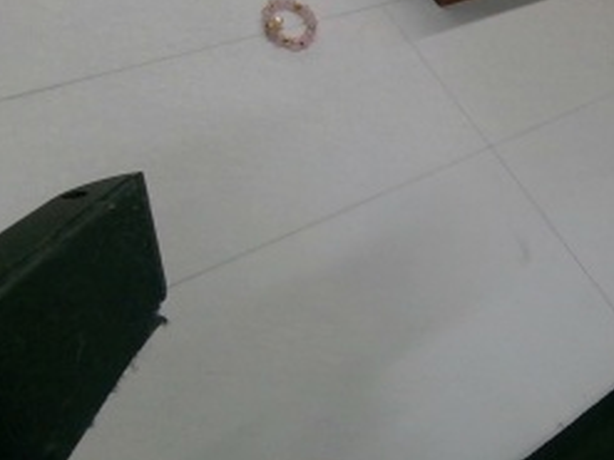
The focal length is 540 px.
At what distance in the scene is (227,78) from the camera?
229 mm

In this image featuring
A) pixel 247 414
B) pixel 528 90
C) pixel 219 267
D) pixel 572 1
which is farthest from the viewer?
pixel 572 1

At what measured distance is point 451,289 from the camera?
0.19 metres

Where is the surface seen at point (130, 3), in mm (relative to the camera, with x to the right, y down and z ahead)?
(-73, -95, 243)

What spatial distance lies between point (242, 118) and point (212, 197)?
1.51 inches

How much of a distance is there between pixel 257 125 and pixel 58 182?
0.07 m

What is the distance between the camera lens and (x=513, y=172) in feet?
0.73

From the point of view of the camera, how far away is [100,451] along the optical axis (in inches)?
6.25

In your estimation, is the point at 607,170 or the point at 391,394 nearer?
the point at 391,394

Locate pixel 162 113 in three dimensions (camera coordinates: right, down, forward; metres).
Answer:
(-0.054, -0.044, 0.217)

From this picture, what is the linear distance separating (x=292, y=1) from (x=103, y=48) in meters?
0.08

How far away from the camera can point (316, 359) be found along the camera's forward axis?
0.18 metres

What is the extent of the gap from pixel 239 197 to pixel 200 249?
0.03 metres

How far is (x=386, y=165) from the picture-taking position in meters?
0.22

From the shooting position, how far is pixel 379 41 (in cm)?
25.0

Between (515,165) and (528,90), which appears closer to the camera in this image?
(515,165)

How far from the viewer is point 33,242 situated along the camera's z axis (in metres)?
0.07
